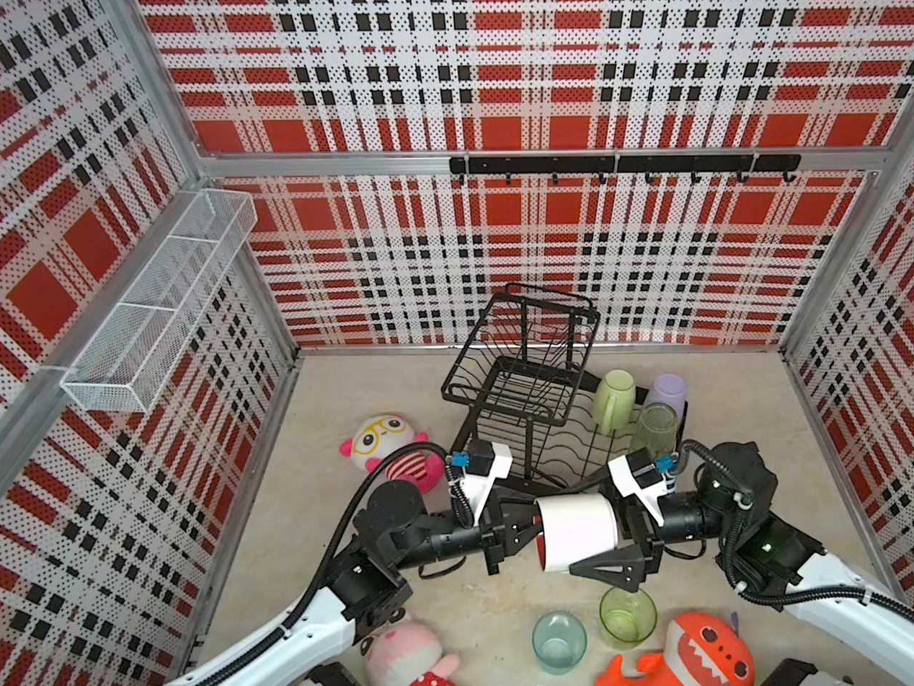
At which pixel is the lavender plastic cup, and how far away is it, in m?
(670, 387), 0.962 m
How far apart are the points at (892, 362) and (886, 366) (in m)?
0.01
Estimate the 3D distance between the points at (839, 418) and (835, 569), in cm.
68.2
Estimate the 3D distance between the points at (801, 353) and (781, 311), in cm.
11.5
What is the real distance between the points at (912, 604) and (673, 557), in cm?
55.7
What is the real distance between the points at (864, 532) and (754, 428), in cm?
27.0
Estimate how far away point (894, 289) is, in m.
0.93
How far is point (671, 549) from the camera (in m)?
0.66
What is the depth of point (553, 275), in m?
1.14
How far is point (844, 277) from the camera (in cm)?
107.0
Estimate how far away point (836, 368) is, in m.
1.10
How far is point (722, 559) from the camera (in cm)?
55.2
